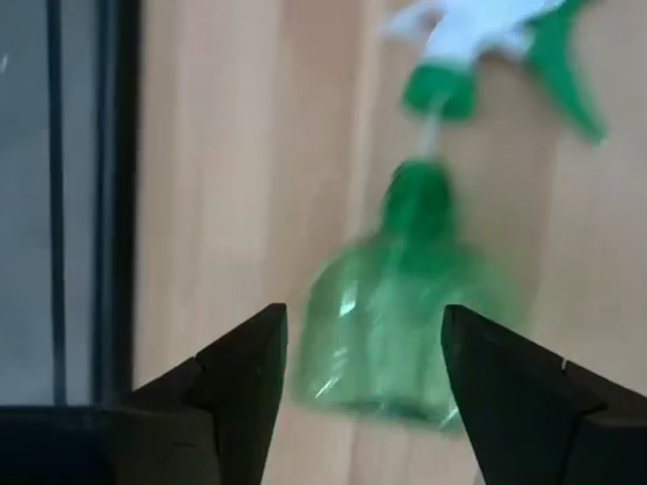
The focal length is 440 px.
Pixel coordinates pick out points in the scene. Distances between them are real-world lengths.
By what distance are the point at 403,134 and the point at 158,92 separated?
0.550ft

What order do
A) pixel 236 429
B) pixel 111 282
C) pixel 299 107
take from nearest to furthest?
1. pixel 236 429
2. pixel 299 107
3. pixel 111 282

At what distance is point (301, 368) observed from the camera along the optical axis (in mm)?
252

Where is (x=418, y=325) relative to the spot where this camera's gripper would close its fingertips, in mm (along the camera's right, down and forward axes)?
(35, 19, 98)

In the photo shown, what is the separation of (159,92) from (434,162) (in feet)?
0.611

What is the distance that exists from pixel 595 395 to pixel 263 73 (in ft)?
0.782

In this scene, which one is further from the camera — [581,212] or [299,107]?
[299,107]

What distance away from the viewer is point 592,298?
197 millimetres

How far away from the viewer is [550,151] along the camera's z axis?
19.9 cm

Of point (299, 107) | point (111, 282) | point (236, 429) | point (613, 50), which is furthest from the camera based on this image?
point (111, 282)

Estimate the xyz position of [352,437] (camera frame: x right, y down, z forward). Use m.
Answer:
(0.017, 0.113, 0.251)

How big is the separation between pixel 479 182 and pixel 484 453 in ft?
0.503

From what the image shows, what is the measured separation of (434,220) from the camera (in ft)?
0.703

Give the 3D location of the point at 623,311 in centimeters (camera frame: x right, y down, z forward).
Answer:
(13.4, 3.1, 19.3)

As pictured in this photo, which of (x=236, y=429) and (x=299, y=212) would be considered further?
(x=299, y=212)

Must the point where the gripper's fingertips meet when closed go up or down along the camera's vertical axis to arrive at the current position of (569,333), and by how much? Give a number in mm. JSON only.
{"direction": "down", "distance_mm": 23}

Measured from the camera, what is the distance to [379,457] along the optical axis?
0.804 feet

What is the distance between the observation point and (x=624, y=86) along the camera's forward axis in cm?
18.6

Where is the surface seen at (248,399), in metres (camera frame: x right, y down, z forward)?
(-0.012, 0.026, 0.071)

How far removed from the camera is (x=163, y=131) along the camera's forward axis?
28.7cm

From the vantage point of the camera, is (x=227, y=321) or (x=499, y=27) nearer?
(x=499, y=27)

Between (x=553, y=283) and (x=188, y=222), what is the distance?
0.705ft

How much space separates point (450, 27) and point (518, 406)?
7.06 inches

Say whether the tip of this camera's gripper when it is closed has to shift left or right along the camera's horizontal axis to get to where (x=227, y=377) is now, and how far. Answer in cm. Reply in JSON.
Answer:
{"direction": "left", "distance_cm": 2.5}

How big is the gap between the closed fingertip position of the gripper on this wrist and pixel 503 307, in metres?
0.129

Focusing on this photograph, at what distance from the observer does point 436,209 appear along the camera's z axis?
0.707ft

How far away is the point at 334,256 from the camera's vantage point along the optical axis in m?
0.245
